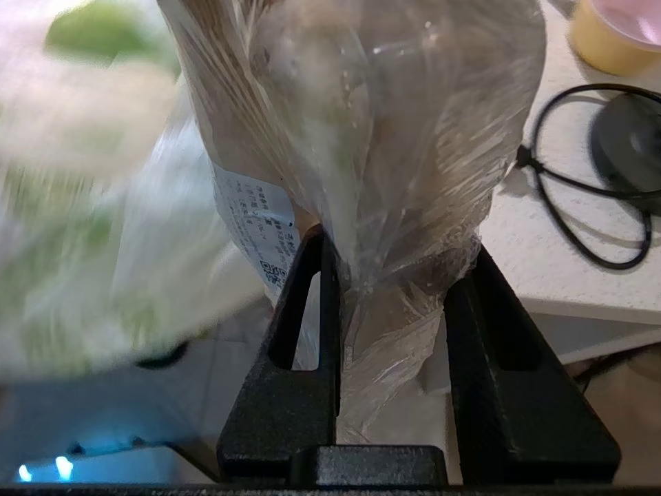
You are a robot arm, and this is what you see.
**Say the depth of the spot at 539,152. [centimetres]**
39.4

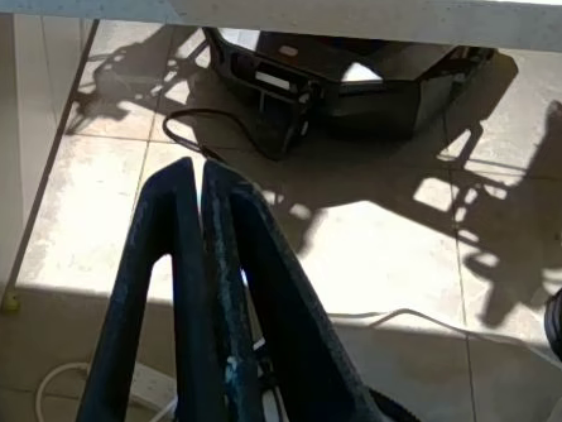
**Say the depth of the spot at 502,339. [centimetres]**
137.9

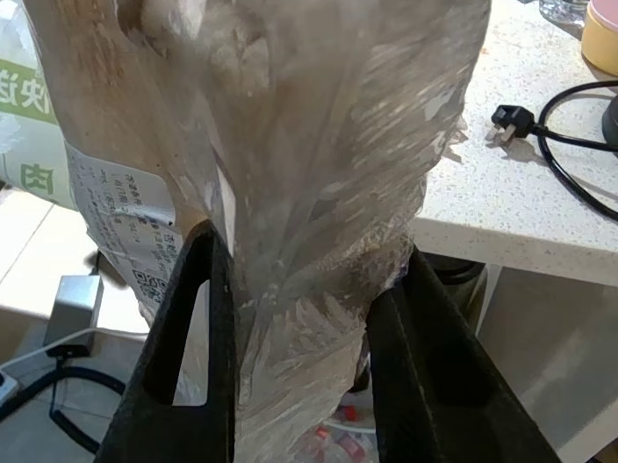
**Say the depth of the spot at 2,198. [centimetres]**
152.5

